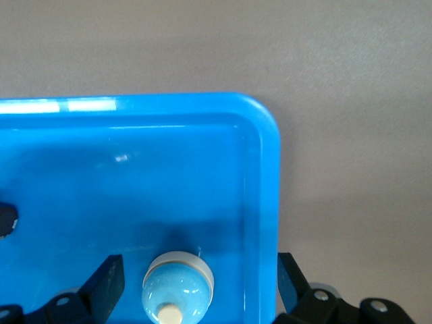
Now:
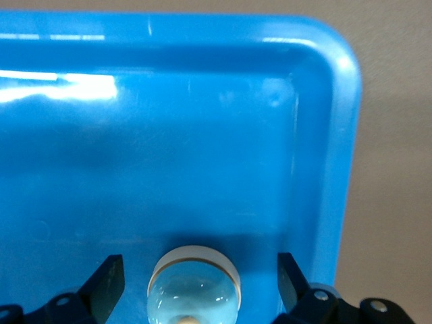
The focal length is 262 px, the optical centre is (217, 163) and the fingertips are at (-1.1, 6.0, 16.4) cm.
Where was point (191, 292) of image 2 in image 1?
[172, 286]
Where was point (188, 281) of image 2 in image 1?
[170, 278]
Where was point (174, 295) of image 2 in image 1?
[160, 288]
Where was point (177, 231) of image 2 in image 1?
[163, 240]
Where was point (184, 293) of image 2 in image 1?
[167, 287]
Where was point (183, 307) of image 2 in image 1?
[167, 297]
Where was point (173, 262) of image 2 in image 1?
[160, 265]
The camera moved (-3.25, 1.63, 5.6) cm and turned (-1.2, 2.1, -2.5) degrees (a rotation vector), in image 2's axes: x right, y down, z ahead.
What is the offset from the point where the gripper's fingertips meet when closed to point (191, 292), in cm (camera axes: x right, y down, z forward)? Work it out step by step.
In image 1: (172, 286)
Lens distortion: small
With the camera's turn undone = (172, 286) rotated by (1.2, -2.1, 2.5) degrees = (157, 278)
Shift in x = 157 − 191 = -34 px
Pixels from centre = 157 − 217 = -60 px
Depth = (focal length × move right − pixels from centre × move ahead) ÷ shift = (262 × (-3.25) − (-60) × 5.6) ÷ (-34) = (-851.5 − (-336)) ÷ (-34) = -515.5 ÷ (-34) = 15.2 cm
Right of the camera = (x − centre x) × depth ÷ focal length = (191 − 217) × 15.2 ÷ 262 = -1.5 cm
Down from the camera = (y − centre y) × depth ÷ focal length = (292 − 163) × 15.2 ÷ 262 = 7.5 cm
Offset = (right, down, depth) − fingertips = (-1.5, 7.5, 15.2) − (-1.1, 6.0, 16.4) = (-0.4, 1.5, -1.2) cm
Between the fingers? maybe
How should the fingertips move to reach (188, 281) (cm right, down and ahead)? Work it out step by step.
In image 1: (170, 278)
Lens distortion: small
With the camera's turn undone = (170, 278) rotated by (1.2, -2.1, 2.5) degrees = (156, 270)
Shift in x = 156 − 188 = -32 px
Pixels from centre = 156 − 217 = -61 px
Depth = (focal length × move right − pixels from centre × move ahead) ÷ shift = (262 × (-3.25) − (-61) × 5.6) ÷ (-32) = (-851.5 − (-341.6)) ÷ (-32) = -509.9 ÷ (-32) = 15.9 cm
Right of the camera = (x − centre x) × depth ÷ focal length = (188 − 217) × 15.9 ÷ 262 = -1.8 cm
Down from the camera = (y − centre y) × depth ÷ focal length = (281 − 163) × 15.9 ÷ 262 = 7.2 cm
Offset = (right, down, depth) − fingertips = (-1.8, 7.2, 15.9) − (-1.1, 6.0, 16.4) = (-0.7, 1.2, -0.5) cm
Between the fingers? maybe
